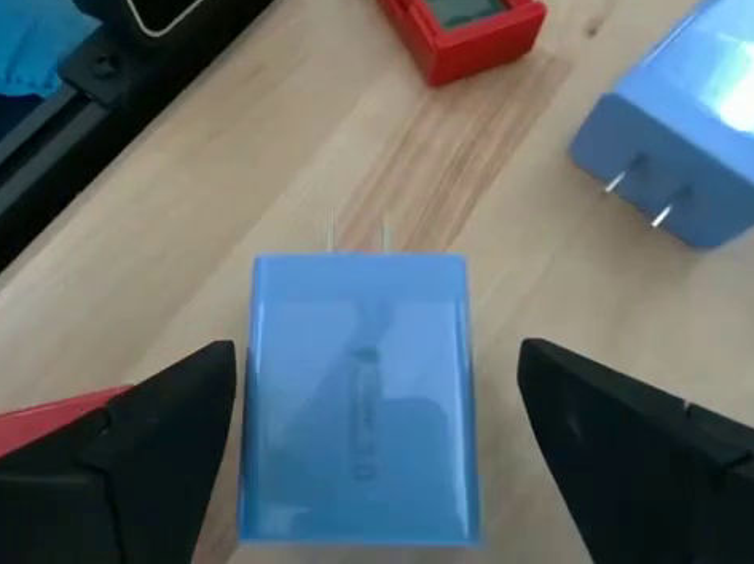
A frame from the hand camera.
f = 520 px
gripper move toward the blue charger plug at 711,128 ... 7.5 centimeters right; 4.6 centimeters up; 2.6 centimeters forward.
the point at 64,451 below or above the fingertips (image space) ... Below.
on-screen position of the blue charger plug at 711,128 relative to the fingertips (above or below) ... Above.
